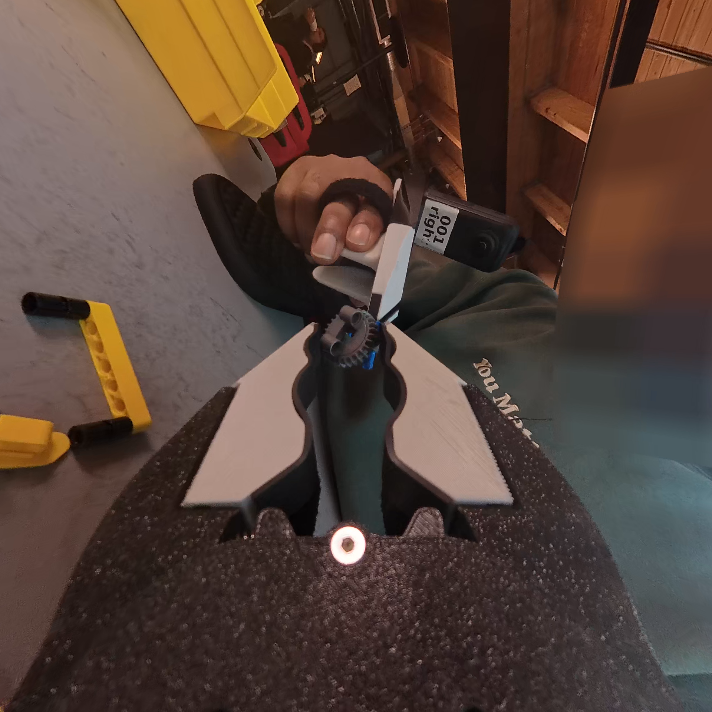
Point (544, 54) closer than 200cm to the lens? No.
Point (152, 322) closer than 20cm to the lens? Yes.
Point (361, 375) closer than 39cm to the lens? Yes.
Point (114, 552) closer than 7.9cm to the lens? Yes.
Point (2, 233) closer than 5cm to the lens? No.
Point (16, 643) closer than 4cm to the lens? No.
